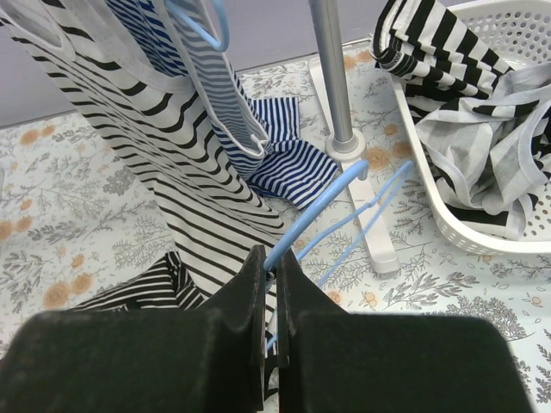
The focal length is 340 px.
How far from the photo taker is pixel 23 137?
2.149 ft

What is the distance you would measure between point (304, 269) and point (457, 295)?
17.7 centimetres

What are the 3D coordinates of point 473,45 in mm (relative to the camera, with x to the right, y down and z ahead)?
(266, -223, 451)

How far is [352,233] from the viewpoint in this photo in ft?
1.430

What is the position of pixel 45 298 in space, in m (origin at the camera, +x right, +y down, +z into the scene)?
(-0.332, 0.127, 0.481)

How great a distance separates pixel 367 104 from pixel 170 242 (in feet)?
1.192

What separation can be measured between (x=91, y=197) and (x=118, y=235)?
0.098 meters

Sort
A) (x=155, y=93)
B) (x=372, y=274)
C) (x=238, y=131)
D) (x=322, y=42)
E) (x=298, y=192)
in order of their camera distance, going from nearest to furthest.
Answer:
(x=155, y=93) < (x=238, y=131) < (x=322, y=42) < (x=372, y=274) < (x=298, y=192)

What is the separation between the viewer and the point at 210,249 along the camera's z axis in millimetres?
439

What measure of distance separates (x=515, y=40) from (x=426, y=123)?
247 millimetres

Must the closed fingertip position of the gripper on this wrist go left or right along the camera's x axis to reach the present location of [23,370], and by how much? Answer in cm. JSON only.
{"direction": "left", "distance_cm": 2.2}

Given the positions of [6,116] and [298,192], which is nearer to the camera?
[298,192]

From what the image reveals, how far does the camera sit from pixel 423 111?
463 mm

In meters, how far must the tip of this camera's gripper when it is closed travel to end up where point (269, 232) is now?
0.259

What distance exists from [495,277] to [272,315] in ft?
1.271

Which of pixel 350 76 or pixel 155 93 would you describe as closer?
pixel 155 93

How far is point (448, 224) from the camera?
32.9 centimetres

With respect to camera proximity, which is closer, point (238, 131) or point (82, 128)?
point (238, 131)

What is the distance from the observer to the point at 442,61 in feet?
1.468

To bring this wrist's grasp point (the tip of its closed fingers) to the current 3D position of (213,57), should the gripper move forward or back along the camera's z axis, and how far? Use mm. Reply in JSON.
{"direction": "forward", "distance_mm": 66}

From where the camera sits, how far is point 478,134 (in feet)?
1.134

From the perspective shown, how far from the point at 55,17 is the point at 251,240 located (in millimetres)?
310

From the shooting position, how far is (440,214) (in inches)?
13.21

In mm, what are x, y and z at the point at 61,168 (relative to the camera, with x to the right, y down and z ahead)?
(-380, -75, 594)

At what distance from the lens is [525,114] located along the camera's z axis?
33.4 centimetres

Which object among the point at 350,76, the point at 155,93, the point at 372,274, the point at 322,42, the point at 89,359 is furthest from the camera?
the point at 350,76

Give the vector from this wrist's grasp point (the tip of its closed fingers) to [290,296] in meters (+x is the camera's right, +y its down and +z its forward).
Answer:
(0.005, 0.003, -0.062)
